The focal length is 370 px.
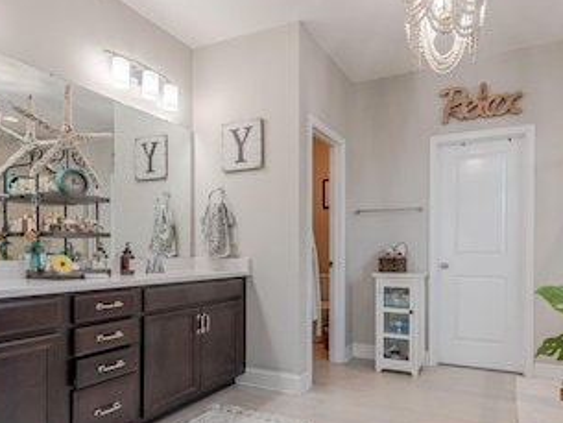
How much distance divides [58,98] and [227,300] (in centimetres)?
164

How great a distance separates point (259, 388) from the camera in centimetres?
277

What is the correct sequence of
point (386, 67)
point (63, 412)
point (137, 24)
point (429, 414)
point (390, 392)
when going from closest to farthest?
point (63, 412) < point (429, 414) < point (390, 392) < point (137, 24) < point (386, 67)

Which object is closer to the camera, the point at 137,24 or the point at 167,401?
the point at 167,401

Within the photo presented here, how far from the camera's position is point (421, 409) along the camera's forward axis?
7.38 ft

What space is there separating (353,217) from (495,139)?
1480 millimetres

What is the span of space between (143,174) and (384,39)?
220 cm

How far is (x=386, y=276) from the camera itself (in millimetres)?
3155

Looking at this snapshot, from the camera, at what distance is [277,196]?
2892mm

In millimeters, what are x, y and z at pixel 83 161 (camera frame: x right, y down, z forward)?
(-1213, -279, 2648)

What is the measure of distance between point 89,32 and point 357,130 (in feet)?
7.55

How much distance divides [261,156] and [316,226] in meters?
2.31

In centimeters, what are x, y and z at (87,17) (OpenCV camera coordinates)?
(-117, -119, 272)

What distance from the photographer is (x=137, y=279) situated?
7.29ft

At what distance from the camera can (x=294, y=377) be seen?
2662mm

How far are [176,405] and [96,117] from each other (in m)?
1.94

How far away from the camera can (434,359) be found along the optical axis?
3.18 meters

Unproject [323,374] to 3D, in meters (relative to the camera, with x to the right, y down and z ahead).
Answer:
(0.41, 1.45, 3.08)

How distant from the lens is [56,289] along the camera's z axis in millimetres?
1834

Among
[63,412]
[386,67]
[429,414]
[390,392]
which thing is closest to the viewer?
[63,412]

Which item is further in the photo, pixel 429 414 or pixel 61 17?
pixel 61 17

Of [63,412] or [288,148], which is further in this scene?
[288,148]

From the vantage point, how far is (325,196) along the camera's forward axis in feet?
15.0
